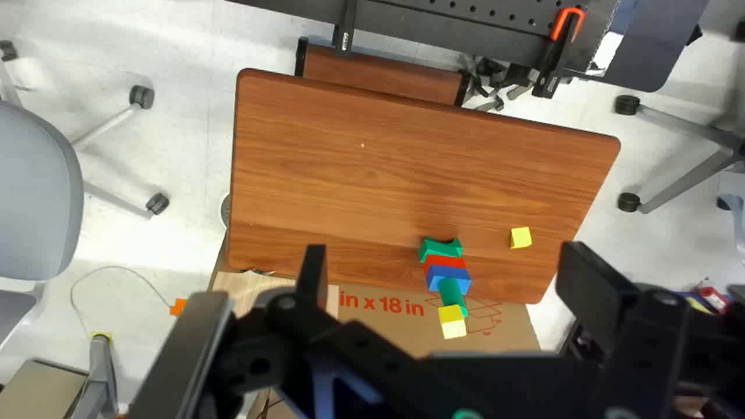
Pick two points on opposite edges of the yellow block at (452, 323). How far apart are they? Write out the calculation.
Real span ≈ 4.2 cm
Opposite edges: (448, 305), (456, 337)
Span in pixels = √((456 − 448)² + (337 − 305)²) = 33 px
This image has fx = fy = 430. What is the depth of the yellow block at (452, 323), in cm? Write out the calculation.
Depth = focal length × real span / span in pixels = 430 × 4.2 / 33 = 54.7 cm
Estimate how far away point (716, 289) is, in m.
1.876
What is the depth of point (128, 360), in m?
1.891
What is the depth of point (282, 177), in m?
0.670
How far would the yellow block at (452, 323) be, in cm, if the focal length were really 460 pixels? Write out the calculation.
Depth = focal length × real span / span in pixels = 460 × 4.2 / 33 = 58.5 cm
